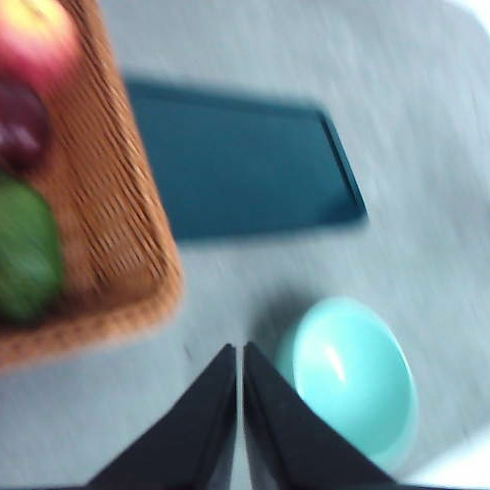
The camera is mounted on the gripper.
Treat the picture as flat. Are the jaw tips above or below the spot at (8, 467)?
The jaw tips appear above the spot at (8, 467) in the picture.
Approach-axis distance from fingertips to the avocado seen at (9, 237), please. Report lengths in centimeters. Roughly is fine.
That'd be 13 cm.
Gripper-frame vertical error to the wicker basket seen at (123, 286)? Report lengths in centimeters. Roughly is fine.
Shift 6 cm down.
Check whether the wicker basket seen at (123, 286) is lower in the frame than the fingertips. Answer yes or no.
No.
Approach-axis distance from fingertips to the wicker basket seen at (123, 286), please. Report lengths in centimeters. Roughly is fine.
That'd be 17 cm.
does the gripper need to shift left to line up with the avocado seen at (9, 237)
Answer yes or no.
yes
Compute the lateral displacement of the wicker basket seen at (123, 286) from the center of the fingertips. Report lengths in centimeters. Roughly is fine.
Looks like 8 cm to the left.
